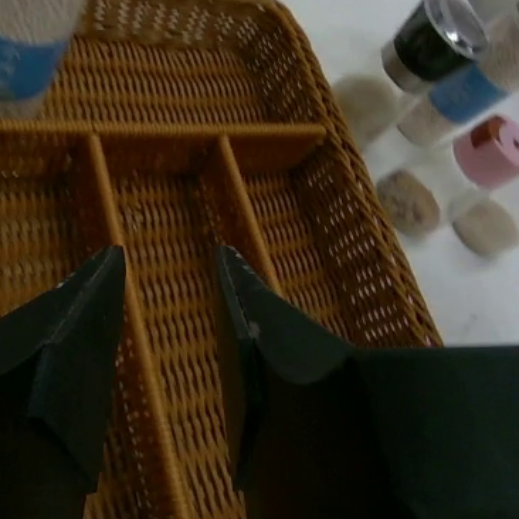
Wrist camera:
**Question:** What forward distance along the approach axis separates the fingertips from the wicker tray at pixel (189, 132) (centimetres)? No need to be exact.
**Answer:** 15

